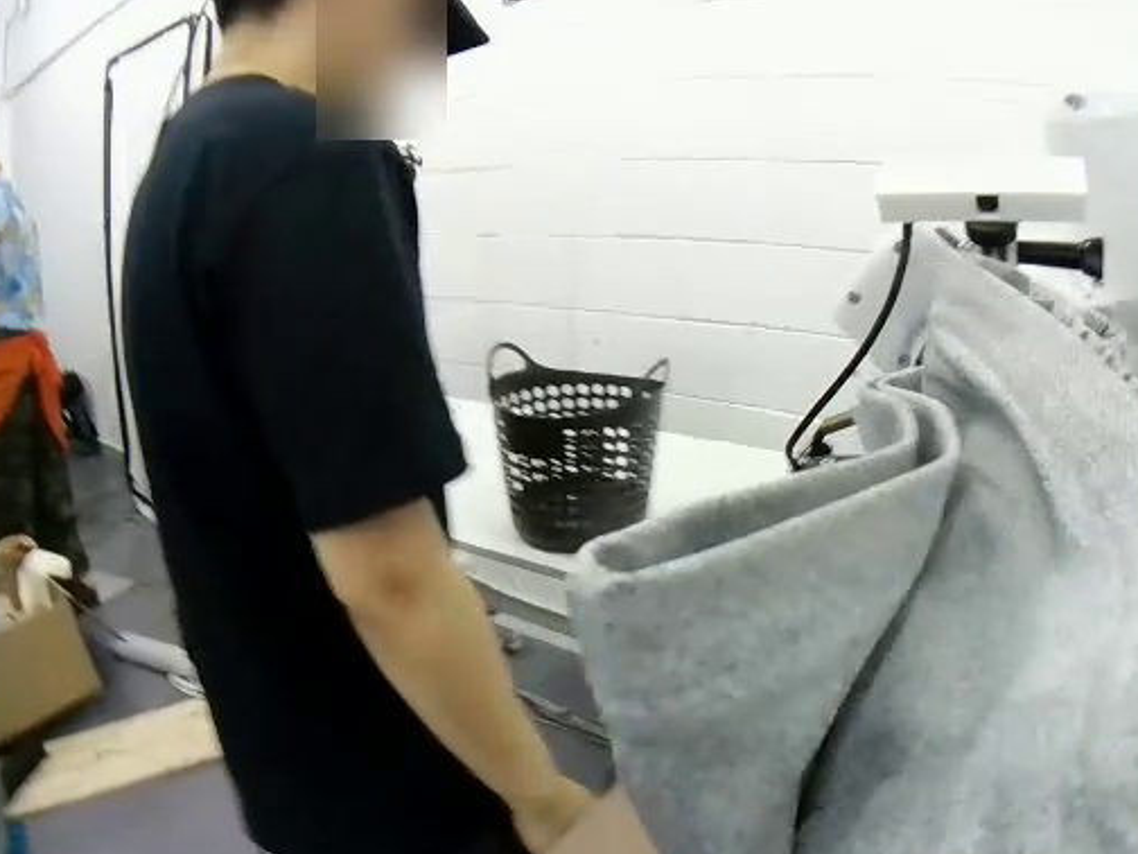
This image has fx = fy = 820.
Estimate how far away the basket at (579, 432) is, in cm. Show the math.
True span ~ 23.7 cm
Opposite edges: (559, 553), (578, 373)
Apparent span = sqrt((578 - 559)**2 + (553 - 373)**2) = 181 px
Distance = focal length * true span / apparent span = 820 * 23.7 / 181 = 107.4 cm
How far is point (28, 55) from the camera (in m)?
2.956
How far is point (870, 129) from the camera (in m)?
1.516
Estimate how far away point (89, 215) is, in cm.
295.6
